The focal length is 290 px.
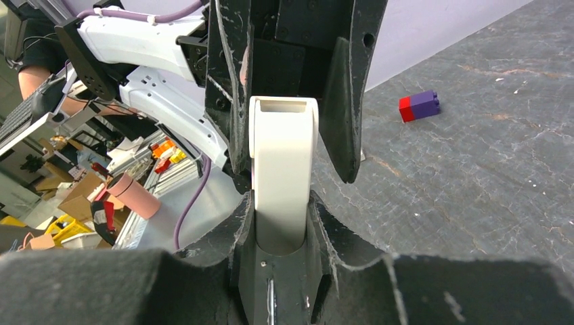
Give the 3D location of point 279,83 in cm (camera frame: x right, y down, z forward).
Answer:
(-0.4, -5.1, 18.7)

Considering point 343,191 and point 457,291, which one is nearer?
point 457,291

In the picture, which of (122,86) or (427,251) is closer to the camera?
(427,251)

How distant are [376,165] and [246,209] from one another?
1.363 ft

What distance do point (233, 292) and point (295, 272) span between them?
1.255 feet

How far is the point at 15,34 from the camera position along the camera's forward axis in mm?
597

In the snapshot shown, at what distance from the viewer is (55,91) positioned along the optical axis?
1.961ft

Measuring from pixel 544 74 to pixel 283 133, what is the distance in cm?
52.4

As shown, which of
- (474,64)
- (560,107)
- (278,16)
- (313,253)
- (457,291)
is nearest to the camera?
(457,291)

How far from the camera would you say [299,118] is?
0.11 meters

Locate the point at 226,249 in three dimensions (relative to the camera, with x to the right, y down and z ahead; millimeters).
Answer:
(-15, 22, 76)

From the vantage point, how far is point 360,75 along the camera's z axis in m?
0.16

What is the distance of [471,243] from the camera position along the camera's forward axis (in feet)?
1.07

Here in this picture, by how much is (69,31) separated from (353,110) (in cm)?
40.4

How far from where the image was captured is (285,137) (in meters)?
0.11

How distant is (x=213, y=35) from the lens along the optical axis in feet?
0.56

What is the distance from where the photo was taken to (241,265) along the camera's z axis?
7.6cm
